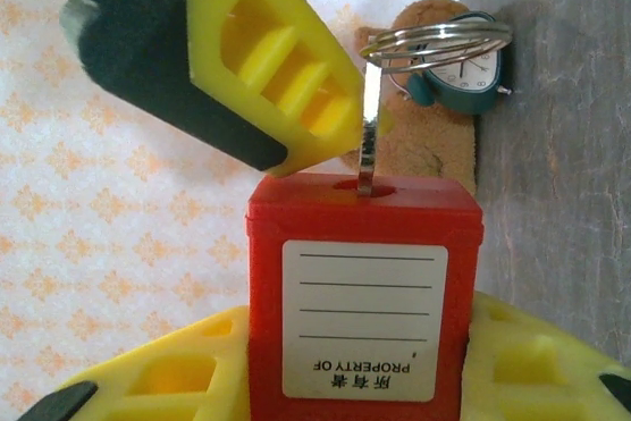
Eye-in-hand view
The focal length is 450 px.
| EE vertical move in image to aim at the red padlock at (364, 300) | Up |
